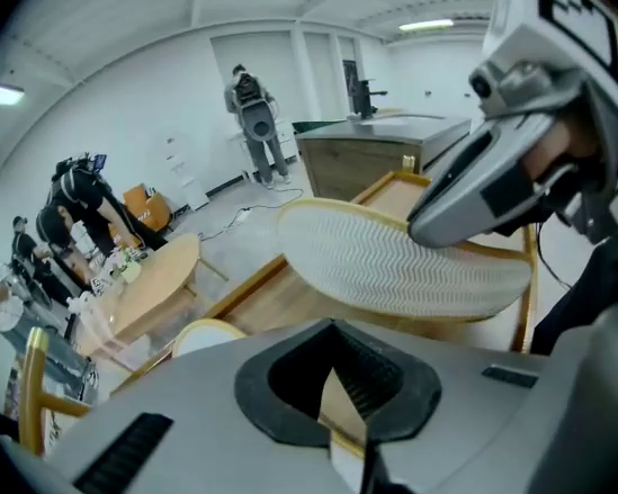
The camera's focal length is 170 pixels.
Relative to the camera, the surface at (222, 146) sits at a depth of 230 cm.
From the viewpoint of this photo, the surface at (234, 153) is 246 cm away.
Between the surface at (230, 183) and the surface at (338, 117), the one closer to the camera is the surface at (230, 183).
Measured from the camera, the farther of the surface at (178, 192) and the surface at (305, 156) is the surface at (178, 192).
The camera is separated from the surface at (361, 164) by 43 cm.
